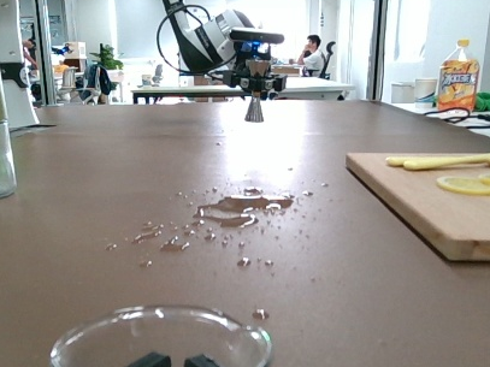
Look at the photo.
how long is the bottle seen at (458,80) actually, not in the image
Tell me briefly.
At full length, the bottle seen at (458,80) measures close to 0.19 meters.
From the camera, how far is the bottle seen at (458,80)? Tell me briefly.
The distance between the lens and the bottle seen at (458,80) is 1.32 meters.
